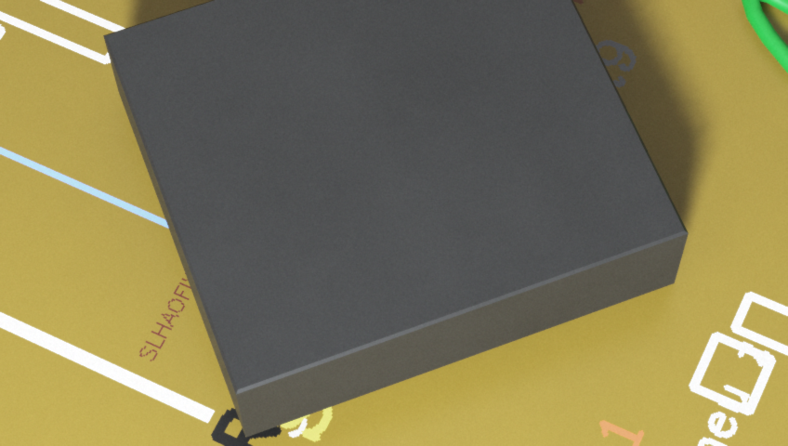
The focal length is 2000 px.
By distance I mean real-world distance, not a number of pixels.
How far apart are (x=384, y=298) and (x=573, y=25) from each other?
99 mm

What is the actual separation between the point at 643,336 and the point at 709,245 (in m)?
0.035

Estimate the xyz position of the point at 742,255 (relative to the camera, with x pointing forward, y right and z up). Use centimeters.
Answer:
(56.8, 9.9, -0.9)

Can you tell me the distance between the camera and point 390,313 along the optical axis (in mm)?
525

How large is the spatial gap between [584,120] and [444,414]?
89 mm

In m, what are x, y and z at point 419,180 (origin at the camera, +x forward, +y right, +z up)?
(0.542, 0.007, 0.011)

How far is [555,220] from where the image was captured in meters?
0.536

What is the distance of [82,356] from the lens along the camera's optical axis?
55.7 cm

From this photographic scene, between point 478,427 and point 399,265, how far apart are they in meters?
0.052

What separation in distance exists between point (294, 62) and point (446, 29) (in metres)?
0.044

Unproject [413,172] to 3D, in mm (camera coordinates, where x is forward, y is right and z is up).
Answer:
(543, 5, 14)

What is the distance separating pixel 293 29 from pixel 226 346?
97 mm

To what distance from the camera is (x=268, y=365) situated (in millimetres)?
519

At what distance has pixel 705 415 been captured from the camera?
54.7 cm

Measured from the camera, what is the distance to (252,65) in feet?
1.830

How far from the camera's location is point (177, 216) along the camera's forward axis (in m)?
0.538

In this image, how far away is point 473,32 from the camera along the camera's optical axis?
56.2 centimetres

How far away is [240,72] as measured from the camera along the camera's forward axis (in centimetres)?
55.7
